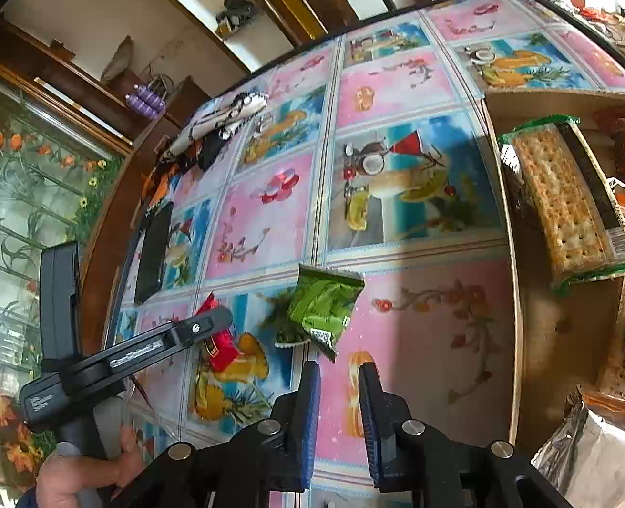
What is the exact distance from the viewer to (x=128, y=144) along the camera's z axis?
1.201 metres

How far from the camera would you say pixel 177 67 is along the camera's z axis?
133.7cm

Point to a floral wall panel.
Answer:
(21, 193)

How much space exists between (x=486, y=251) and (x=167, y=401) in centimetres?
33.0

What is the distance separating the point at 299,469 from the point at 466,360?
11.9 centimetres

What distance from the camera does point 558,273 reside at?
0.098 m

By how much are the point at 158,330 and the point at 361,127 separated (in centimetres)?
24.8

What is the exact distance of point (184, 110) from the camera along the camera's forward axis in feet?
4.491

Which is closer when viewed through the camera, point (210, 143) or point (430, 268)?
point (430, 268)

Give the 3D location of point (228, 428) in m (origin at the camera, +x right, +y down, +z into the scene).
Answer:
(-0.073, 0.140, 0.204)

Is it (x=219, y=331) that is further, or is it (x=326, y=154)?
(x=326, y=154)

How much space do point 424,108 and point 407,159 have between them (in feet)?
0.228

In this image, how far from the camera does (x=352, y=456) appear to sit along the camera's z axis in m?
0.146

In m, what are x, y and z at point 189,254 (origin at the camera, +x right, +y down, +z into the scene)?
(-0.155, -0.003, 0.345)

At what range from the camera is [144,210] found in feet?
1.672

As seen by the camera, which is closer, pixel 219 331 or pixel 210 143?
pixel 219 331

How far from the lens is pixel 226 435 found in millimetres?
201

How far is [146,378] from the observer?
11.88 inches

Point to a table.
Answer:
(263, 222)
